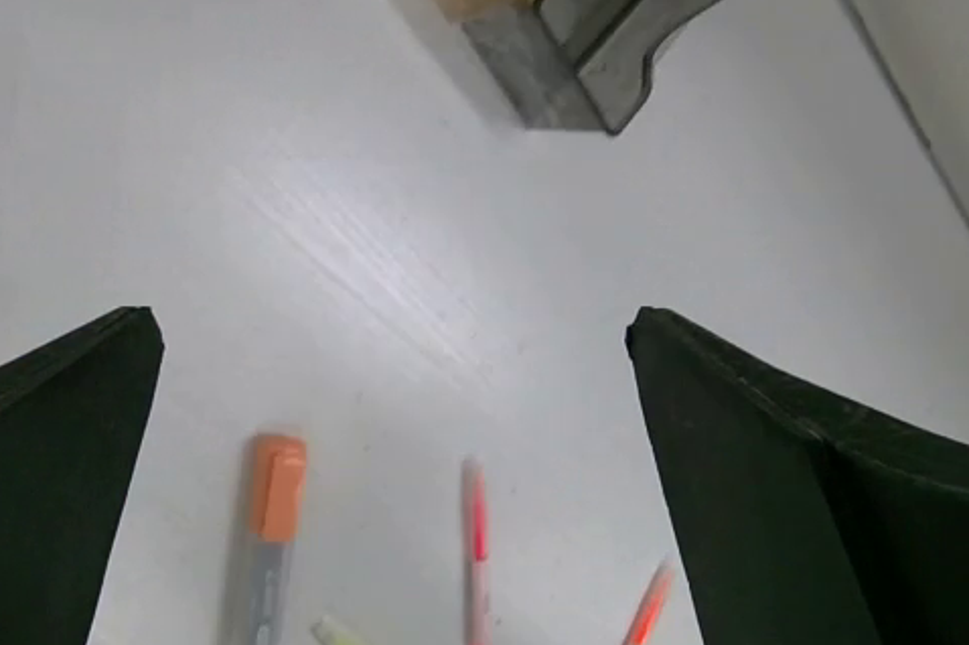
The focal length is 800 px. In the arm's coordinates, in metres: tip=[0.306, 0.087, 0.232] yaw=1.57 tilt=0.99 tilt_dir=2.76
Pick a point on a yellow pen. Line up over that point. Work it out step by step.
Yellow pen: pixel (335, 639)
Going straight down, the gripper lands at: (157, 274)
Offset right in the picture ≈ 0.084 m
Offset up in the picture ≈ -0.183 m
Picture right, in the arm's axes = (cos(yaw), sin(yaw)) = (cos(1.57), sin(1.57)) = (0.001, 1.000)
Picture up, in the arm's axes = (-sin(yaw), cos(yaw)) = (-1.000, 0.001)
Move = offset right × picture right + offset up × picture up = 0.084 × (0.001, 1.000) + (-0.183) × (-1.000, 0.001) = (0.183, 0.084) m
New position = tip + move = (0.306, 0.087) + (0.183, 0.084) = (0.489, 0.171) m
Distance to move = √(0.183² + 0.084²) = 0.201 m
Lined up to begin with (within 0.02 m)? 0.201 ≥ 0.02, so no
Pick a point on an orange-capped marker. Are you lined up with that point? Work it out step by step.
Orange-capped marker: pixel (278, 469)
Going straight down, the gripper lands at: (157, 274)
Offset right in the picture ≈ 0.050 m
Offset up in the picture ≈ -0.089 m
Picture right, in the arm's axes = (cos(yaw), sin(yaw)) = (cos(1.57), sin(1.57)) = (0.001, 1.000)
Picture up, in the arm's axes = (-sin(yaw), cos(yaw)) = (-1.000, 0.001)
Move = offset right × picture right + offset up × picture up = 0.050 × (0.001, 1.000) + (-0.089) × (-1.000, 0.001) = (0.089, 0.050) m
New position = tip + move = (0.306, 0.087) + (0.089, 0.050) = (0.395, 0.137) m
Distance to move = √(0.089² + 0.050²) = 0.102 m
Lined up (within 0.02 m)? 0.102 ≥ 0.02, so no
